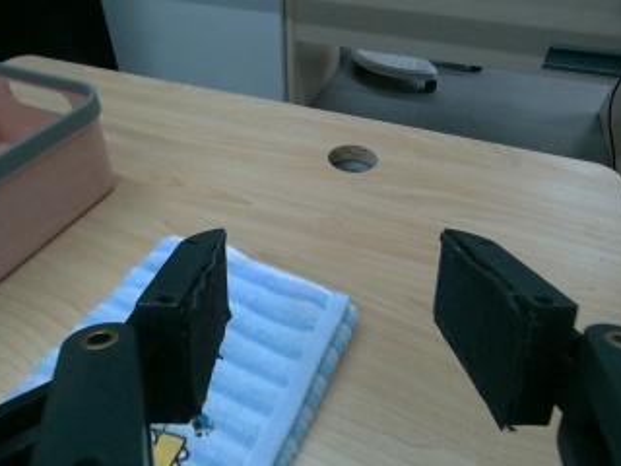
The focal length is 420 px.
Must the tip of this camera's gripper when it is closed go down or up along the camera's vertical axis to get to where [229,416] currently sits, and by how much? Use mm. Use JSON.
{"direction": "down", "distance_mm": 91}

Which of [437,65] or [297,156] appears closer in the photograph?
[297,156]

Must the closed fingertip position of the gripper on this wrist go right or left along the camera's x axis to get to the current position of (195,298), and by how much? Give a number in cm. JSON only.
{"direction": "left", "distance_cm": 2.5}

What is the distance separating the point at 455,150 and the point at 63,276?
0.38 meters

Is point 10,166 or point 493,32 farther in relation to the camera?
point 493,32

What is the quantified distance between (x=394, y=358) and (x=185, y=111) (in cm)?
37.5

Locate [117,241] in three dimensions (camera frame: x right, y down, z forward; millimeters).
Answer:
(-155, 7, 333)

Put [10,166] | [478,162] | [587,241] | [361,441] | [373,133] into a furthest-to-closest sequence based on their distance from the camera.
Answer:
1. [373,133]
2. [478,162]
3. [587,241]
4. [10,166]
5. [361,441]

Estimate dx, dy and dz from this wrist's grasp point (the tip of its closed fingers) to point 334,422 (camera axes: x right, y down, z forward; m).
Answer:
(0.008, 0.098, 0.121)

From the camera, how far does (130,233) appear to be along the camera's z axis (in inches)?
13.36

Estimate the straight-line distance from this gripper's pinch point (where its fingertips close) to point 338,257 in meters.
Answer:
0.21

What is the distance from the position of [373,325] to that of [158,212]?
0.676 feet

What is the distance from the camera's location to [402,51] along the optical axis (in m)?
1.33

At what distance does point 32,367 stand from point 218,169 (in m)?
0.23

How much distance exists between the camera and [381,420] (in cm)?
23.5

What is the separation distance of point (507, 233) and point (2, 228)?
0.38 meters

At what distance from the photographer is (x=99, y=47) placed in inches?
53.99

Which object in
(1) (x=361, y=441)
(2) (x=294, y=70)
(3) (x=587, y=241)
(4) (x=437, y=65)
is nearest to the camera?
(1) (x=361, y=441)

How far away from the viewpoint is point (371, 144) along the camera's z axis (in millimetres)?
444

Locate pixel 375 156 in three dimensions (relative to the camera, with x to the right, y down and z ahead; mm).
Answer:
(65, -77, 428)

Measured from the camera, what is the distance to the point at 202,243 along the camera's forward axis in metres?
0.09

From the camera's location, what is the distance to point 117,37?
5.105 feet

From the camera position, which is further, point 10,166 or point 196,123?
point 196,123

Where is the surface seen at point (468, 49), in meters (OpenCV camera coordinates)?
(0.470, -0.547, 1.266)

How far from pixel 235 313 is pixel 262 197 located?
0.454 ft

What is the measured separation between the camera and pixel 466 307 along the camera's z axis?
0.289ft

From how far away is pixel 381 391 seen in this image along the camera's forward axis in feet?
0.81
